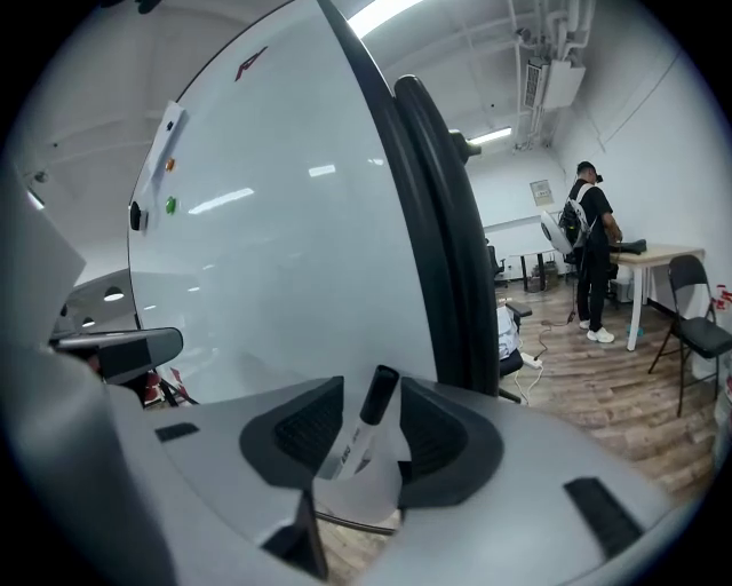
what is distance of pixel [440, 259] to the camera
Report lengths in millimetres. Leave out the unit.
105
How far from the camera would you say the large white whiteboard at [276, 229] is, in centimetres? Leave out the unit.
12.6
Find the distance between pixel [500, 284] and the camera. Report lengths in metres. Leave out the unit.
3.790
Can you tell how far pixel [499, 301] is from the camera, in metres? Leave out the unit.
2.865
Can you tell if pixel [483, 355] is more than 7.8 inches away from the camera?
nope
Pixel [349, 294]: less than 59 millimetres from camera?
nope
